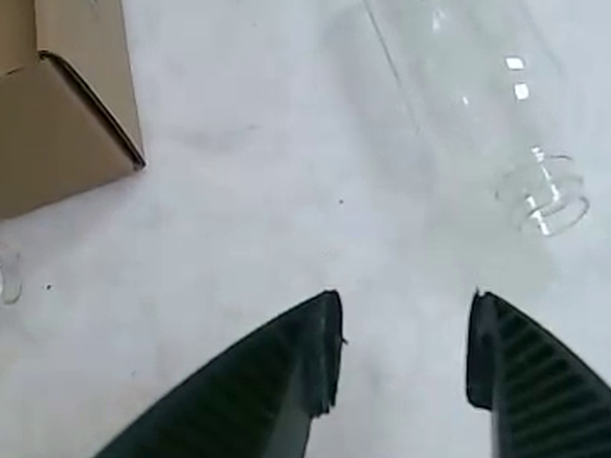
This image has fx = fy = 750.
| shallower of the point at (x=390, y=269) and the point at (x=118, y=37) | The point at (x=390, y=269). |
| camera range to the point at (x=450, y=141) | 8.2in. |
| the point at (x=188, y=423) camera distance | 4.0in. |
| depth to the point at (x=130, y=448) | 3.8in. |
| viewer distance to the point at (x=287, y=249) | 8.1in. |
| camera-to-point at (x=108, y=341) distance | 8.1in. |
